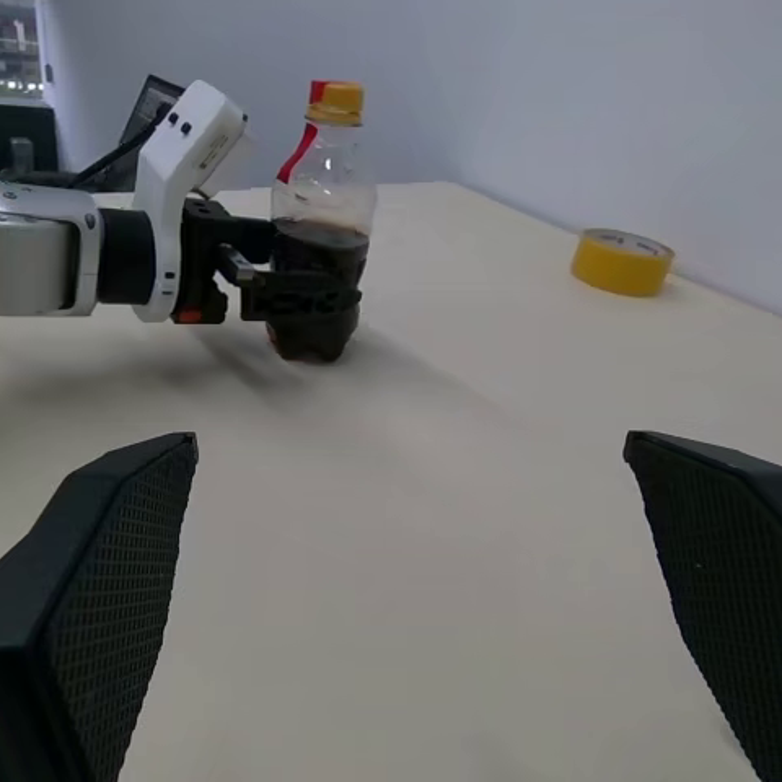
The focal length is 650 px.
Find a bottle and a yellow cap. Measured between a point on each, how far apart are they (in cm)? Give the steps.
Bottle: pixel (325, 191), depth ≈ 35.1 cm
Yellow cap: pixel (334, 105), depth ≈ 34.5 cm
Difference in the image plane ≈ 4.5 cm
Depth difference = 35.1 − 34.5 = 0.6 cm
Straight-line distance = √(difference in the image plane² + depth difference²) = √(4.5² + 0.6²) = 4.5 cm
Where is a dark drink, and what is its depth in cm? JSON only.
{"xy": [310, 245], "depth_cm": 35.8}
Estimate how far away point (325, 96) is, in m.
0.345
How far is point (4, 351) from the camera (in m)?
0.372
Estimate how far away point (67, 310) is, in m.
0.320
